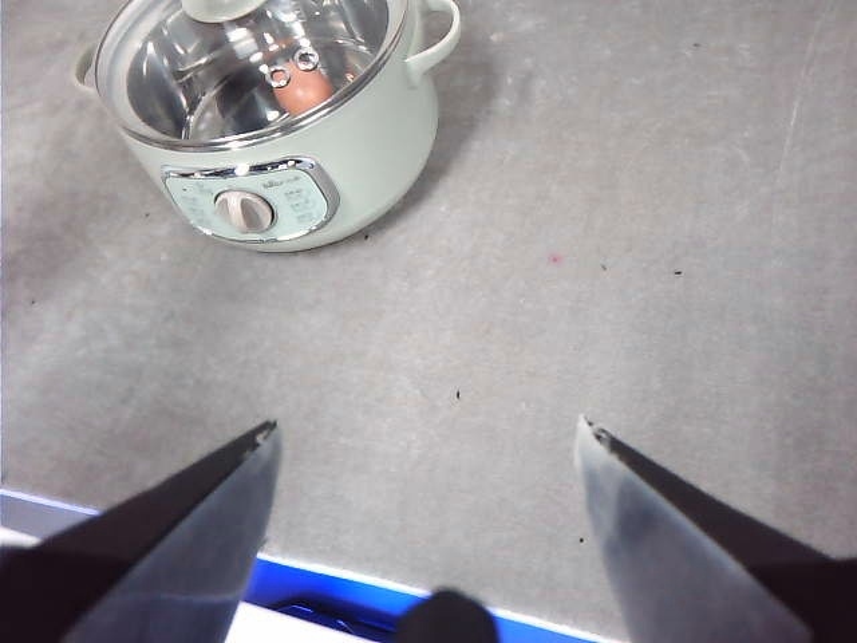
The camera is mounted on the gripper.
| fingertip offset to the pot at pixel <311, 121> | 3.2 inches to the left, 2.0 inches up and 11.8 inches forward |
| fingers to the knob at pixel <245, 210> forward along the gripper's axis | 12.2 inches |
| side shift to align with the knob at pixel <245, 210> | 5.2 inches to the left |
